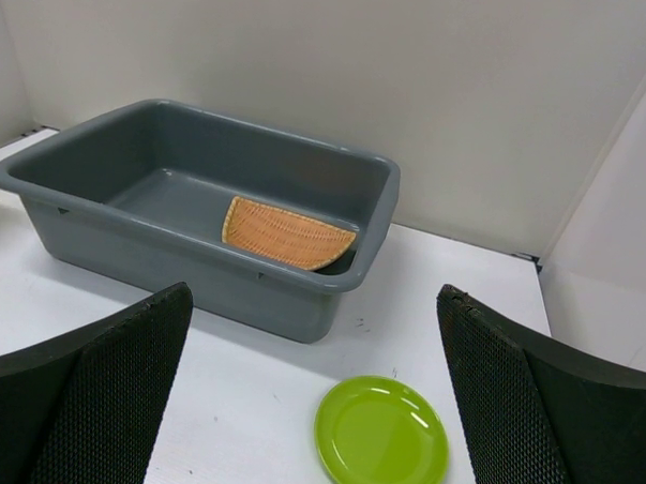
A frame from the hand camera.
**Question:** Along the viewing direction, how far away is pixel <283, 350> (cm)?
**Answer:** About 55.8 centimeters from the camera.

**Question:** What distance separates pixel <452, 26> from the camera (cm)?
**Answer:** It's about 63.1 centimeters away.

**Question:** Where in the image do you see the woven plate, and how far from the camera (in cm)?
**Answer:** <286, 235>, 71.8 centimeters

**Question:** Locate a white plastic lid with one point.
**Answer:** There isn't a white plastic lid in this view.

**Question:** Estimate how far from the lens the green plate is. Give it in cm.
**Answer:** Roughly 47.4 centimeters from the viewpoint.

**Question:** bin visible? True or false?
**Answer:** True

